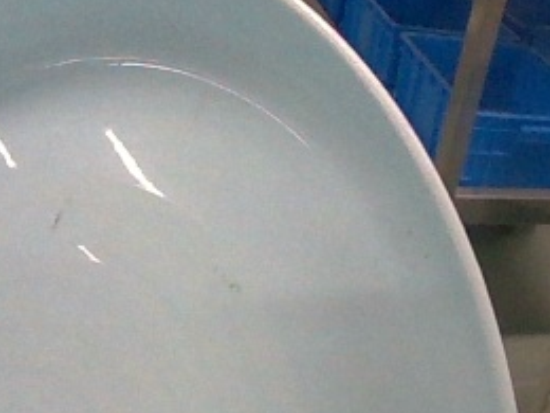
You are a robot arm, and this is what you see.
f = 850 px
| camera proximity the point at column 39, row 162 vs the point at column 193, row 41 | the point at column 193, row 41 |
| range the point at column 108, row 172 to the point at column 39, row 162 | 1.5 cm |
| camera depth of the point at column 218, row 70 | 13.3 cm |
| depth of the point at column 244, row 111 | 13.2 cm |
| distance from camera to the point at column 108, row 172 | 14.6 cm |
